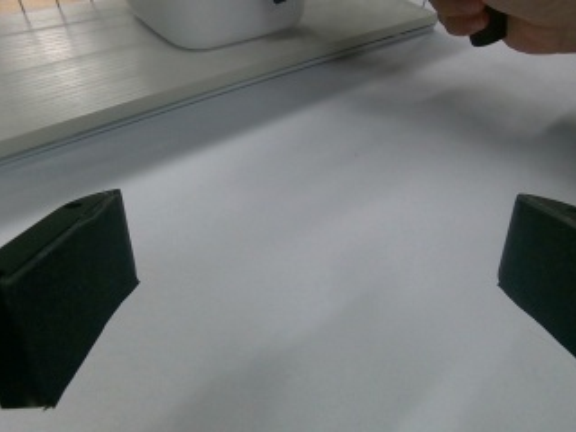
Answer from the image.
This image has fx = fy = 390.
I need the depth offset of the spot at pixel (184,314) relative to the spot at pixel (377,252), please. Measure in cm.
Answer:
Around -3.0 cm.
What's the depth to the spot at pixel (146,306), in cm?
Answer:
Around 15.6 cm.
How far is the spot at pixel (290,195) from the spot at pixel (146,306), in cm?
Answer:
Around 9.0 cm.
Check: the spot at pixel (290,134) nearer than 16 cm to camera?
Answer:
No.
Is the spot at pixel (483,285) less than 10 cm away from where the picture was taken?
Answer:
No.
